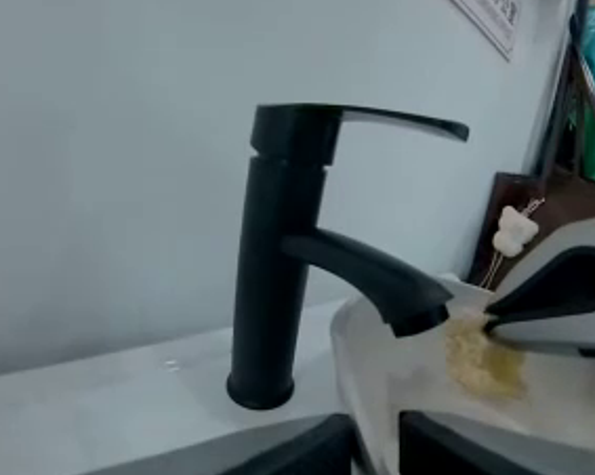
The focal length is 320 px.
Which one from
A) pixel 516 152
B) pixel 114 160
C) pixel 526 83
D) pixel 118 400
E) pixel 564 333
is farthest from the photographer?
pixel 516 152

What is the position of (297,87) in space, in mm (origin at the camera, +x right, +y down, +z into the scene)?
(-3, -123, 253)

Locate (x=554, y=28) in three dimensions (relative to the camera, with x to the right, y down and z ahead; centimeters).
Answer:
(43.7, -40.2, 40.5)

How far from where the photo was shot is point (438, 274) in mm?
475

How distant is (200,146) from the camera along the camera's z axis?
0.754 feet

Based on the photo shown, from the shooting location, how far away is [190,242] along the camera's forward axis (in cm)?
24.7

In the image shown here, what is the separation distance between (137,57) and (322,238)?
167 mm

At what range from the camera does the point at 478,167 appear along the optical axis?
0.443 m

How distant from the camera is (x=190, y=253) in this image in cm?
24.9

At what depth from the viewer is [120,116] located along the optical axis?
19.4 cm

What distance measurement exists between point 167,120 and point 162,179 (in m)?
0.040

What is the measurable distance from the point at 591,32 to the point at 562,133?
26.8 centimetres

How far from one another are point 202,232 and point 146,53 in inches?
5.10

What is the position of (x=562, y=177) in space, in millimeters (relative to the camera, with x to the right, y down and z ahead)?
(445, -115, 424)

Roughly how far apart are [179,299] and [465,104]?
410 mm

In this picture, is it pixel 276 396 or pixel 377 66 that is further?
pixel 377 66

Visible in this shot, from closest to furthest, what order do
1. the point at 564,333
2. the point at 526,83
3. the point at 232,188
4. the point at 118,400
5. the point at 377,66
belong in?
1. the point at 564,333
2. the point at 118,400
3. the point at 232,188
4. the point at 377,66
5. the point at 526,83

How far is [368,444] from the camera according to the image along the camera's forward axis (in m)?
0.088

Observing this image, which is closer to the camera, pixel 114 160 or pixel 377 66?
pixel 114 160

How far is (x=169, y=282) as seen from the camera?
0.246 meters

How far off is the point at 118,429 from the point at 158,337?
0.096 meters

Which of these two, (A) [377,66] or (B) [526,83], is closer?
(A) [377,66]

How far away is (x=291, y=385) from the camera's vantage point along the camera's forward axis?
0.633ft
